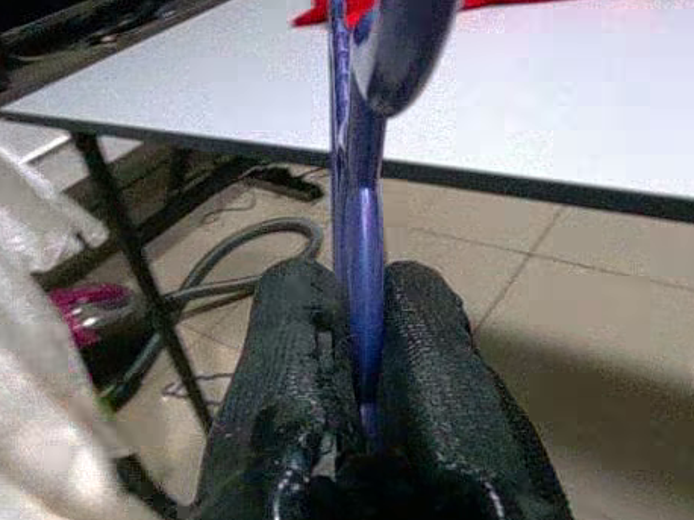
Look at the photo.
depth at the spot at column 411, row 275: 3 in
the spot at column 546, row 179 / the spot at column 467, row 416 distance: 13 in
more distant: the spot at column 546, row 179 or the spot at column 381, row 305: the spot at column 546, row 179
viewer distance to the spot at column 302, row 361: 3 in
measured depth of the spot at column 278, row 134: 19 in
